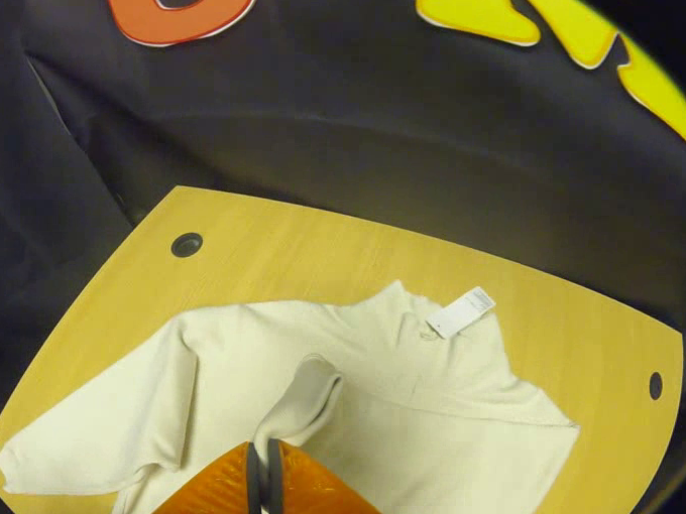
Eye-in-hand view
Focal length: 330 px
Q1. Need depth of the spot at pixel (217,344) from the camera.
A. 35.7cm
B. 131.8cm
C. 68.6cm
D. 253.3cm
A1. A.

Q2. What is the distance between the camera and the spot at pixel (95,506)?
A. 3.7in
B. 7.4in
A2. B.

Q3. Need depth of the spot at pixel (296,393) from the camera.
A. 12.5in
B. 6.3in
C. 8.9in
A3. B.

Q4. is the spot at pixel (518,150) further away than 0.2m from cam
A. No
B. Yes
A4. B.

